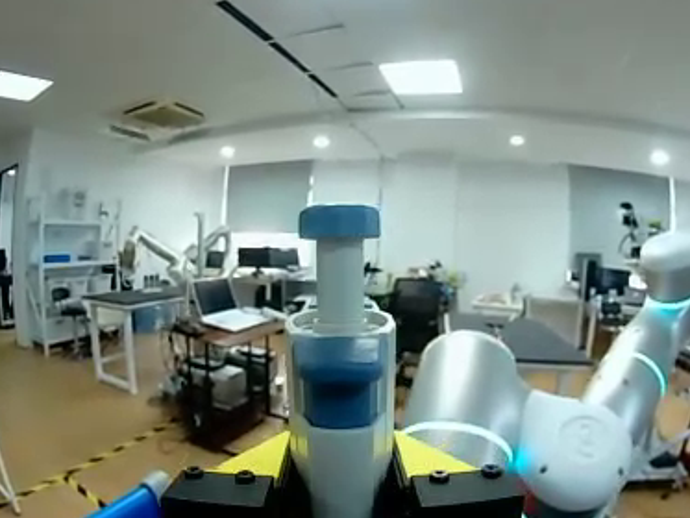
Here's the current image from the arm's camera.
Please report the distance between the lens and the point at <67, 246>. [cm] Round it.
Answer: 391 cm
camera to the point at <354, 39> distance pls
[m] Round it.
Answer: 2.42 m
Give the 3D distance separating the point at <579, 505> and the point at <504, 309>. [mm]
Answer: 3284 mm
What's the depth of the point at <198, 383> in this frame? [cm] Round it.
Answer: 238 cm
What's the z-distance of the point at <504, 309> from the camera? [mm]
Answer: 3248 mm
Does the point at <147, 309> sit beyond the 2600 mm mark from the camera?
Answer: yes
